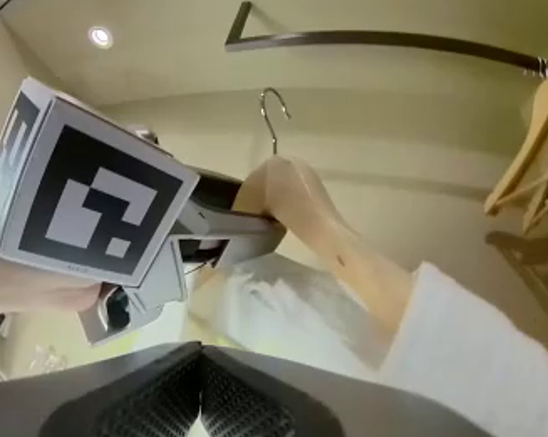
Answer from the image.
- camera to the point at (161, 434) longer than camera to the point at (320, 119)?
= No.
- what depth is the point at (118, 154) at
Answer in mm. Number only.
= 75
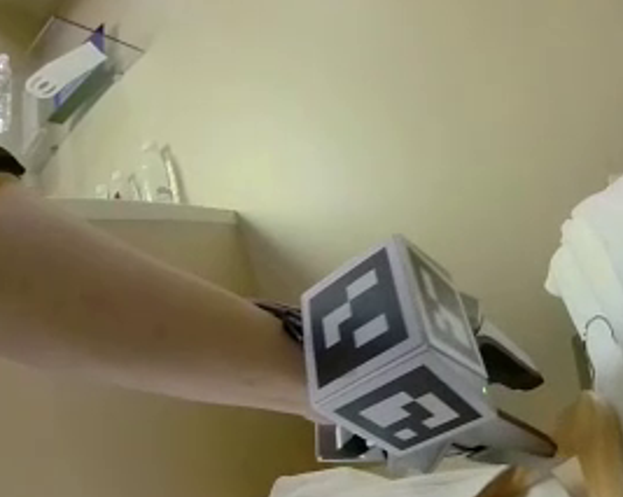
- what depth is the point at (386, 416) at
Answer in mm. Number only.
= 142
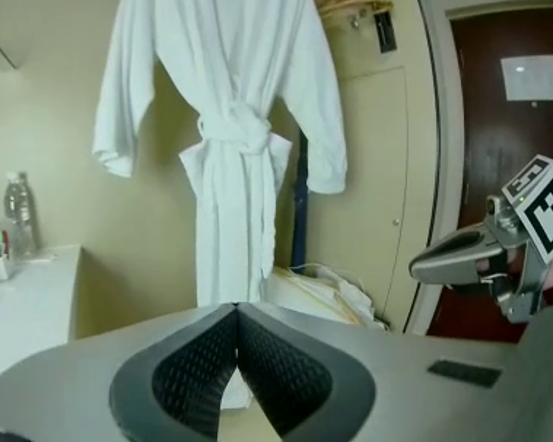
- what depth is the point at (102, 171) at
Answer in mm. Number only.
= 466
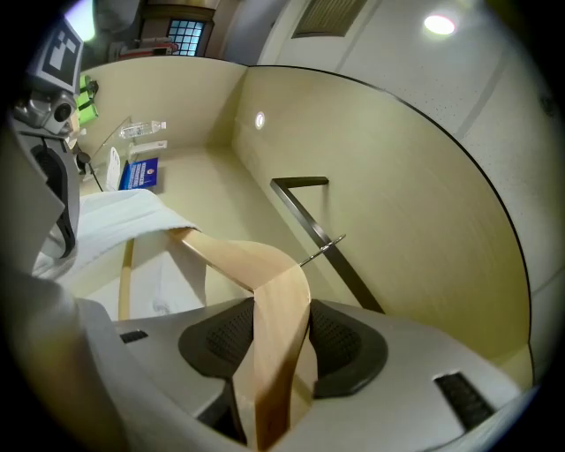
- what depth is the point at (241, 219) at
Answer in mm. Number only.
= 506
